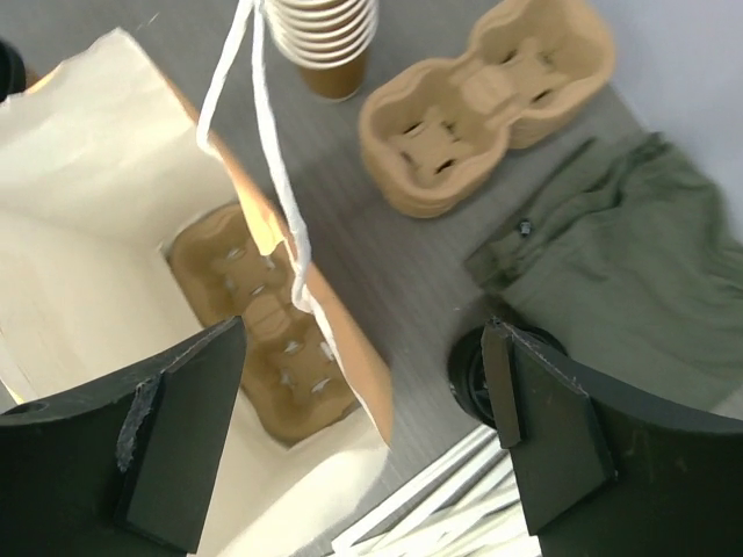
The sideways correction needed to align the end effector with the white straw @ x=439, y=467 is 6.5 centimetres to the right.
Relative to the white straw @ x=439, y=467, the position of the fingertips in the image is higher.
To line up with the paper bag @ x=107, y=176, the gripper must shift left.
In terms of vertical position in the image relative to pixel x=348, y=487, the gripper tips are further up.
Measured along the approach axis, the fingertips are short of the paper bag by 13.5 centimetres.
